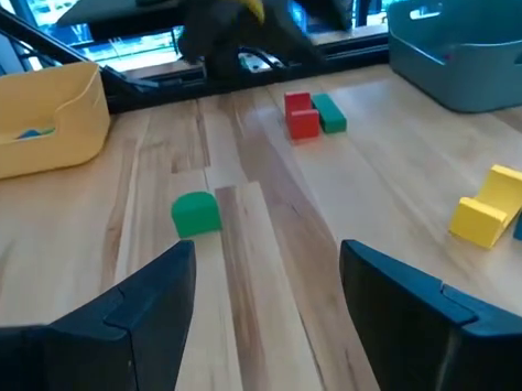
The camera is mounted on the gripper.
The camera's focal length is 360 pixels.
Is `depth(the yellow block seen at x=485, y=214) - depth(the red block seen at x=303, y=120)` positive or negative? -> Negative.
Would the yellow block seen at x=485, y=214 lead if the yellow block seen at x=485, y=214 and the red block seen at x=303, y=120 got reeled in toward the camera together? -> Yes.
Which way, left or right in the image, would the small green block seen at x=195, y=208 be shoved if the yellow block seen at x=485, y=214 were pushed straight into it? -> Left.
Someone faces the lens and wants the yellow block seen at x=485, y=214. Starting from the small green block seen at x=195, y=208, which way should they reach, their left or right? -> Left.
